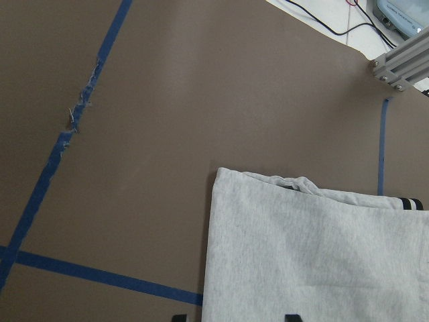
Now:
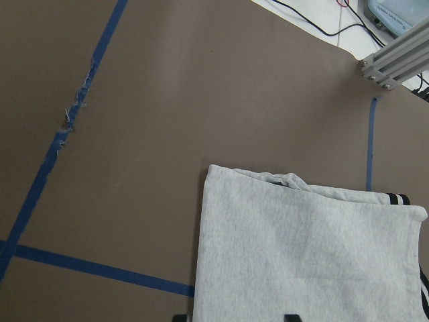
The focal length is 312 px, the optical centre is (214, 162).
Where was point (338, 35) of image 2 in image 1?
[346, 35]
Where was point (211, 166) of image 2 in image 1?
[220, 168]
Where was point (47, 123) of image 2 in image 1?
[50, 123]
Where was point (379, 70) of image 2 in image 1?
[391, 70]
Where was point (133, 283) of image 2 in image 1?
[139, 291]
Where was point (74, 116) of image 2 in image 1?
[78, 116]
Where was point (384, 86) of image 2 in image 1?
[396, 87]
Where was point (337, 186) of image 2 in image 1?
[348, 190]
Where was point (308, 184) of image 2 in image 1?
[319, 188]
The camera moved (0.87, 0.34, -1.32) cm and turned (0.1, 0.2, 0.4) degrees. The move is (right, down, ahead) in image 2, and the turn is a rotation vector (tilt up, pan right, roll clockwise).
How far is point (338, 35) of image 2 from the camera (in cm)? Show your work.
Match in image 1: (346, 35)
Lens distortion: small
With the camera's turn undone = (346, 35) rotated by (-0.1, -0.2, -0.4) degrees = (344, 35)
Disparity in x = 344 - 338 = 6 px, too small to triangulate
Estimated depth ≈ 68.7 cm
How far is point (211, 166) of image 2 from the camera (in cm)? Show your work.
Match in image 1: (220, 168)
Lens distortion: small
With the camera's turn undone = (220, 168) rotated by (-0.1, -0.2, -0.4) degrees = (219, 169)
Disparity in x = 219 - 211 = 8 px, too small to triangulate
Estimated depth ≈ 35.6 cm
